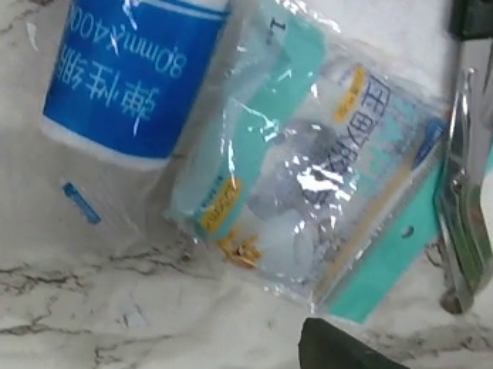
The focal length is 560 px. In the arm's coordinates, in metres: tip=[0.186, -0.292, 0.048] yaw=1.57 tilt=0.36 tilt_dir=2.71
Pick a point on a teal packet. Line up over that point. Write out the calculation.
Teal packet: at (310, 179)
Going straight down, the gripper lands at: (127, 266)
Error right in the picture ≈ 0.051 m
Error up in the picture ≈ 0.033 m
Picture right, in the arm's axes = (cos(yaw), sin(yaw)) = (cos(1.57), sin(1.57)) = (0.001, 1.000)
Picture up, in the arm's axes = (-sin(yaw), cos(yaw)) = (-1.000, 0.001)
Move = error right × picture right + error up × picture up = 0.051 × (0.001, 1.000) + 0.033 × (-1.000, 0.001) = (-0.033, 0.051) m
New position = tip + move = (0.186, -0.292) + (-0.033, 0.051) = (0.153, -0.241) m
Distance to move = √((-0.033)² + 0.051²) = 0.061 m
Lined up to begin with (within 0.02 m)? 0.061 ≥ 0.02, so no
